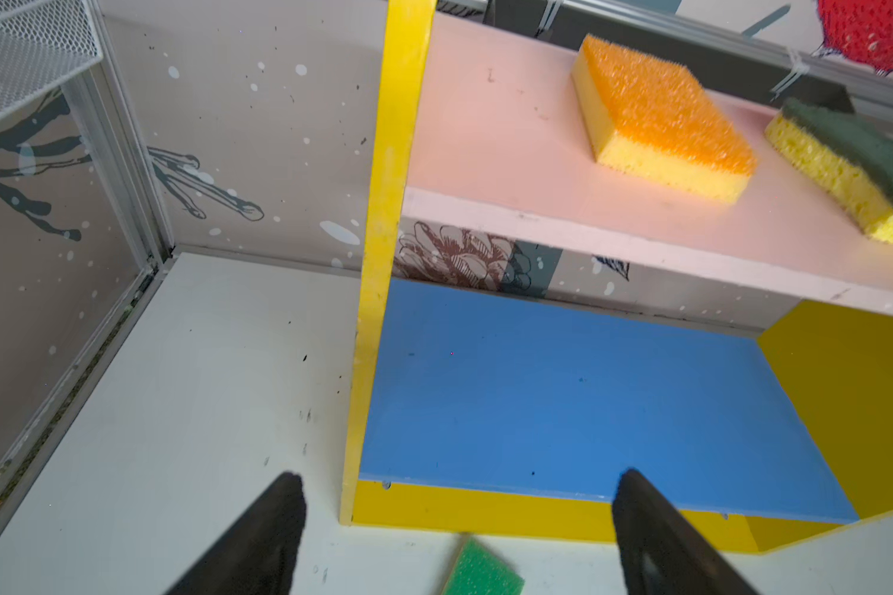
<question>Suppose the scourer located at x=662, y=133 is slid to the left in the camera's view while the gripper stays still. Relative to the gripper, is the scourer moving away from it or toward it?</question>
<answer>Toward it.</answer>
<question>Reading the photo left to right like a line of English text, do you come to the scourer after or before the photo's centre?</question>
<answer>After.</answer>
